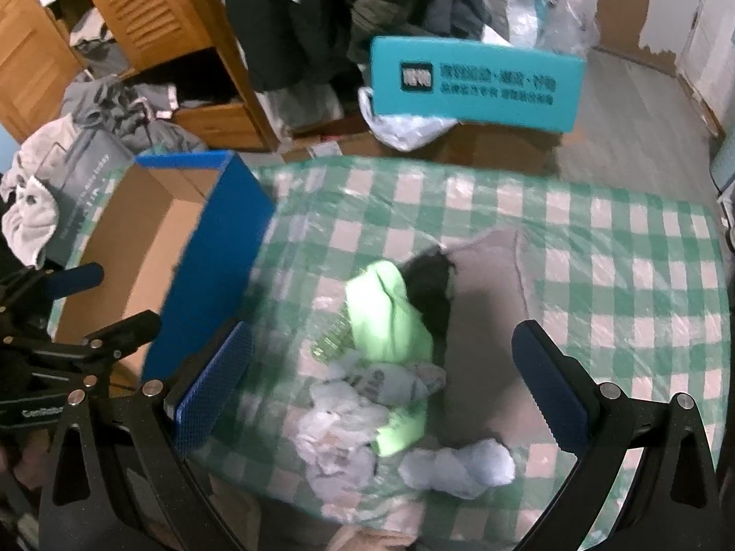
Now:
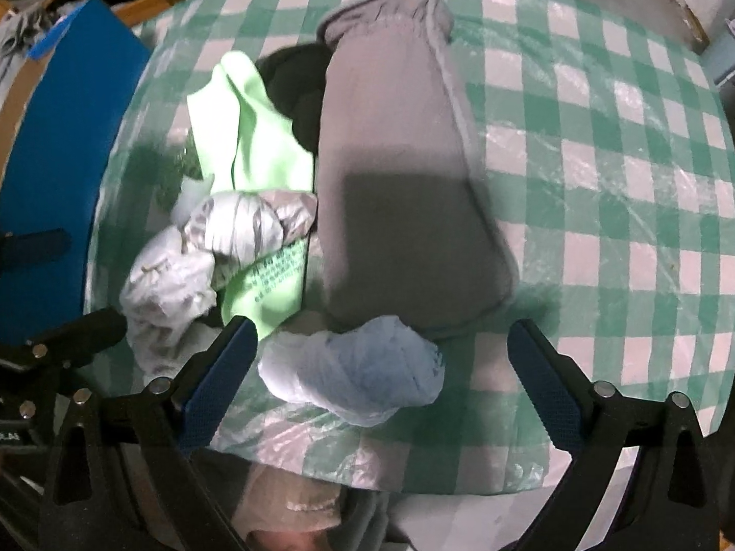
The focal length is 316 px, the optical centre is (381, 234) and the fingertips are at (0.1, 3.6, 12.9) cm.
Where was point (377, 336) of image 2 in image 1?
[485, 450]
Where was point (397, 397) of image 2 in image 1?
[495, 480]
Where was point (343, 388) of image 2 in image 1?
[464, 478]
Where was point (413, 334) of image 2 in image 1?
[503, 448]
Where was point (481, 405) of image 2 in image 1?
[533, 485]
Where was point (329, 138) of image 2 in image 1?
[455, 334]
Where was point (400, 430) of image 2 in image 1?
[483, 502]
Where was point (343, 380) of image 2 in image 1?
[464, 474]
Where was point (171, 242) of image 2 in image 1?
[350, 396]
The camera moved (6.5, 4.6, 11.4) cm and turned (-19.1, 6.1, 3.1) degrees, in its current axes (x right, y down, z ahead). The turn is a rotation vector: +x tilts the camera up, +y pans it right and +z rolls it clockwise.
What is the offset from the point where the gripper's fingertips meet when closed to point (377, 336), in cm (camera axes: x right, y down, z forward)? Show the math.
In image 1: (485, 450)
Lens distortion: too large to triangulate
Depth ≈ 12.6 cm
Right of the camera ≈ -0.1 cm
Down from the camera ≈ 4.3 cm
Offset = (right, down, depth) - fingertips = (-0.1, 4.3, 12.6) - (0.1, 3.6, 12.9) = (-0.2, 0.7, -0.3) cm
If I closed now, would that point be between the fingertips? yes
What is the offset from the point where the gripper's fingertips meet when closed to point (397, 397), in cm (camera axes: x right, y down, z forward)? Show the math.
In image 1: (495, 480)
Lens distortion: too large to triangulate
Depth ≈ 11.9 cm
Right of the camera ≈ 0.7 cm
Down from the camera ≈ 6.8 cm
Offset = (right, down, depth) - fingertips = (0.7, 6.8, 11.9) - (0.1, 3.6, 12.9) = (0.6, 3.2, -1.0) cm
If I closed now, would that point be between the fingertips? no
